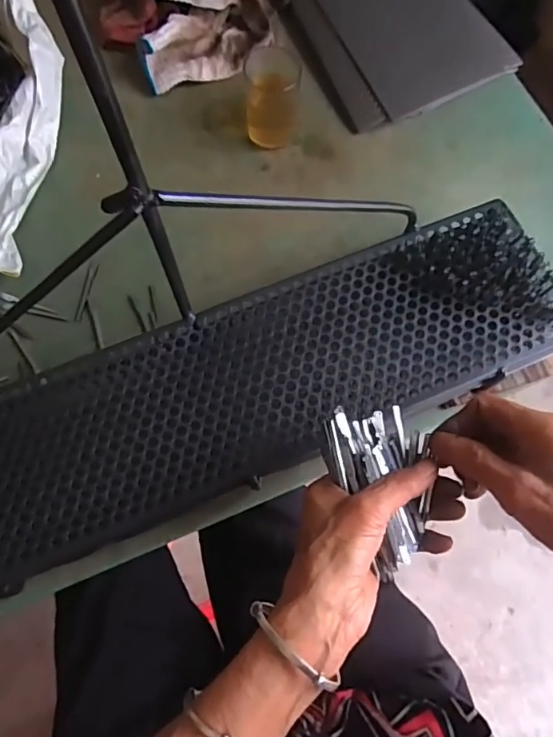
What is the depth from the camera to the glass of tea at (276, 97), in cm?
54.2
